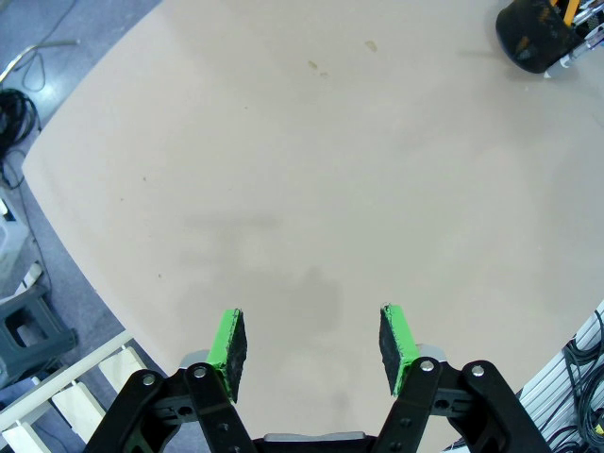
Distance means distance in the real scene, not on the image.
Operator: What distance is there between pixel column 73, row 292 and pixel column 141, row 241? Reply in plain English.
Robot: They're about 117.4 cm apart.
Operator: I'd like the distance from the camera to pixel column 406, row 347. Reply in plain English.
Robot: Somewhere near 11.5 cm.
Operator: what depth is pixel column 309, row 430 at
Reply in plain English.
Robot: 32.6 cm from the camera.
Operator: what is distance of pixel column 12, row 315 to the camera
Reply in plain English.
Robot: Roughly 112.4 cm from the viewpoint.
